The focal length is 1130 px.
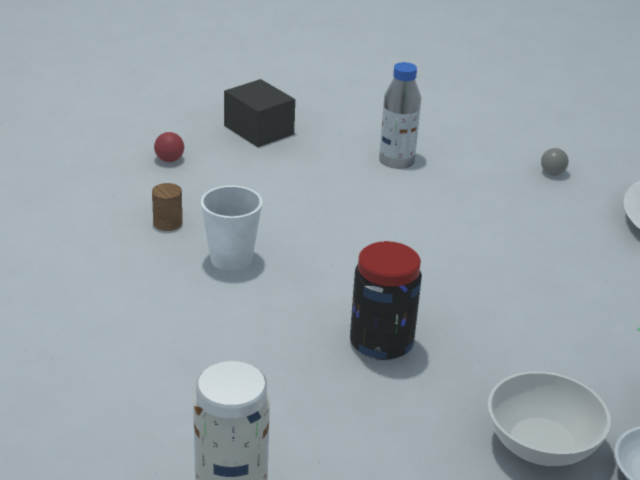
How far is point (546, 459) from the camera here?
102.4cm

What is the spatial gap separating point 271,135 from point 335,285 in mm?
340

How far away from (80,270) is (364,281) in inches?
13.87

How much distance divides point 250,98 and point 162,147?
0.15 meters

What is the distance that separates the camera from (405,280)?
1123 millimetres

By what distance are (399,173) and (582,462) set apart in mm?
548

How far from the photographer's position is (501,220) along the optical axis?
4.650 ft

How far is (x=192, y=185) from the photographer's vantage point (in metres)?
1.45

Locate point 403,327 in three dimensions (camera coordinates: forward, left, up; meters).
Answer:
(1.154, -0.085, -0.089)

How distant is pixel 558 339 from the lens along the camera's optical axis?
1.22m

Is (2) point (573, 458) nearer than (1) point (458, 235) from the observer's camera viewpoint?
Yes

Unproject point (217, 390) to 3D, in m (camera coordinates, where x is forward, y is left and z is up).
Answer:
(0.905, 0.082, -0.120)

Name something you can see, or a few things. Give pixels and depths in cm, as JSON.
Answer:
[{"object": "cup", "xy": [231, 231], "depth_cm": 126.0}, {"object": "jar", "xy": [385, 300], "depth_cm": 112.9}]

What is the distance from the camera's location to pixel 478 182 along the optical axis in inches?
58.79

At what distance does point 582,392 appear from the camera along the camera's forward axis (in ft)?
3.60

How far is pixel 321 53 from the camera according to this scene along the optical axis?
1.81 meters

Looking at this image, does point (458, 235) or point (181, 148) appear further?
point (181, 148)

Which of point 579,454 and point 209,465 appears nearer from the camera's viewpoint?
point 209,465
